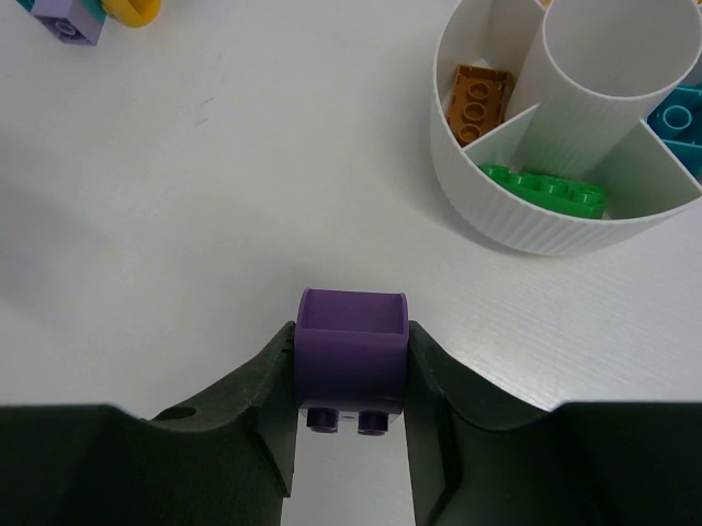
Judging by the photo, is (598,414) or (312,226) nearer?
(598,414)

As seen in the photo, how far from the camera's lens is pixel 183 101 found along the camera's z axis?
13.04 inches

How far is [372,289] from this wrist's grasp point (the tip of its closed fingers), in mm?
135

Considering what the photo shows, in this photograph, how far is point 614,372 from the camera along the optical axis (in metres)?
0.254

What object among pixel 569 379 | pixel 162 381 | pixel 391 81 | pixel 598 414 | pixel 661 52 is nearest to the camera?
pixel 598 414

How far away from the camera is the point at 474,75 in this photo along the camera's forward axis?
0.867 feet

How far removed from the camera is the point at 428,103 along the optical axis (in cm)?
30.6

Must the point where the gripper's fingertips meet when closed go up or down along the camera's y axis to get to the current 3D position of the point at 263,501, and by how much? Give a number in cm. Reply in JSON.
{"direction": "down", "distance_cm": 2.1}

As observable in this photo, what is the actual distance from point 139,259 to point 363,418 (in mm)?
242

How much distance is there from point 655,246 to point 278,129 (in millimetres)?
264

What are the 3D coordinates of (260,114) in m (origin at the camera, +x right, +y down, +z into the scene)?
(-0.072, -0.113, 0.320)

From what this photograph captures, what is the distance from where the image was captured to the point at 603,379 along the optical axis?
25.4cm

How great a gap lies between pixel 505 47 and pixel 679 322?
193mm

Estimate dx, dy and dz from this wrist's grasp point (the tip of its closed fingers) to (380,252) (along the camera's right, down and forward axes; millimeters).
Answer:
(18, -32, 138)

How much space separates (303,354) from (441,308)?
168mm

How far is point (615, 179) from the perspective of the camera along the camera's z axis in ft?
0.722

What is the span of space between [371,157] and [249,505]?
0.261 m

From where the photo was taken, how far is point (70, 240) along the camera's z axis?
318 mm

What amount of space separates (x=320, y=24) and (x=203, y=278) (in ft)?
0.699

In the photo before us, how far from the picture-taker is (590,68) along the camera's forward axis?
0.702 feet

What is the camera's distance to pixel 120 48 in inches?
13.76

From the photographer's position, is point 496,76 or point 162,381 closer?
point 496,76

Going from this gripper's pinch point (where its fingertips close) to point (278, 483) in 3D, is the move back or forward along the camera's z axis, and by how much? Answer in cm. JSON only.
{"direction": "back", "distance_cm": 5.4}

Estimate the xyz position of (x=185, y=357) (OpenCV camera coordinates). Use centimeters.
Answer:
(-11.5, 6.2, 28.8)

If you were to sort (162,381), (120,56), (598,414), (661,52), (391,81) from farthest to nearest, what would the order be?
(120,56), (391,81), (162,381), (661,52), (598,414)

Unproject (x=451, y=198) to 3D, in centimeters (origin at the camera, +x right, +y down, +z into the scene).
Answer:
(5.5, -3.9, 25.3)

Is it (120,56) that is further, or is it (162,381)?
(120,56)
